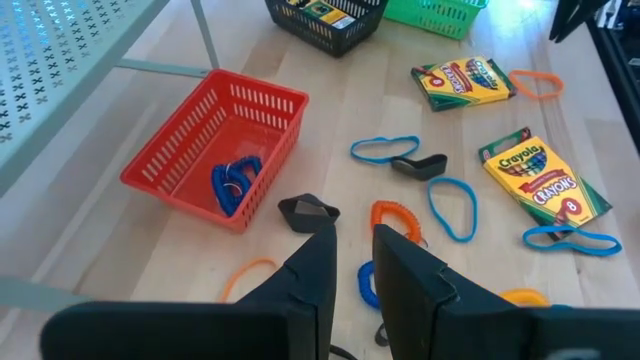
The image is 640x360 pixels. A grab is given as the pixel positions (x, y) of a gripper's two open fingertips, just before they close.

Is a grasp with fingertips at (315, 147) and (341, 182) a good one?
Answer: No

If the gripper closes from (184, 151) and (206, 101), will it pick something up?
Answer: No

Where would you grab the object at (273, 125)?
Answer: [[249, 182], [274, 221]]

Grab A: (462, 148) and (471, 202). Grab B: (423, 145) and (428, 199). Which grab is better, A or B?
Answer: B

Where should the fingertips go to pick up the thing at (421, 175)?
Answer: [[377, 168], [455, 167]]

